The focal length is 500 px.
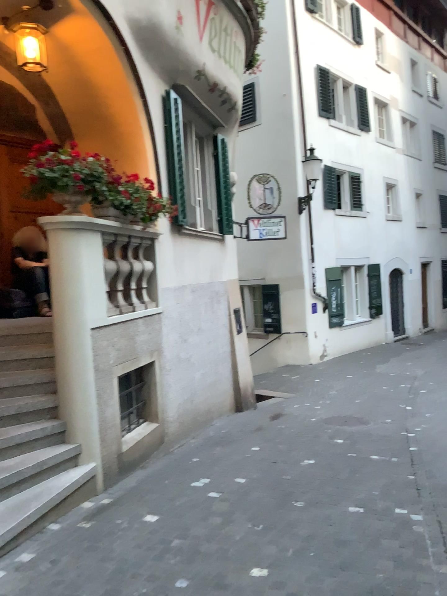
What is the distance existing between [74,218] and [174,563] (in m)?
2.61

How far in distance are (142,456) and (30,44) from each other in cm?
380

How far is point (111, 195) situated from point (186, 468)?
8.50 feet

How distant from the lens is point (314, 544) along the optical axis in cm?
313

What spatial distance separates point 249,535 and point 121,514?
949 mm

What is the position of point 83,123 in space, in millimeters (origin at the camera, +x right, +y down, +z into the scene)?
(-1154, -1398, 4137)

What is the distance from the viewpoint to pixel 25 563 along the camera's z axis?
288 centimetres

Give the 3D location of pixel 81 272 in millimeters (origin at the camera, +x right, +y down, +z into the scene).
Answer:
(-1143, -155, 4031)

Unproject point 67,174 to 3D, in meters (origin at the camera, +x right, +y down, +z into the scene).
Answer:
(-1.22, -0.92, 3.91)

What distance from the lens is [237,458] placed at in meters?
4.93

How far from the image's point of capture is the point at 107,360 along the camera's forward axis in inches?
171

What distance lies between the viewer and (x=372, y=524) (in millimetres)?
3455

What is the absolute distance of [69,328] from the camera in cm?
406

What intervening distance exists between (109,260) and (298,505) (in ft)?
8.89

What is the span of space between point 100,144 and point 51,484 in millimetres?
2669

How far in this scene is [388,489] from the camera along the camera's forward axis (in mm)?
4109

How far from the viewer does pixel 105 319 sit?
14.2ft

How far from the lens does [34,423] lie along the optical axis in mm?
3906
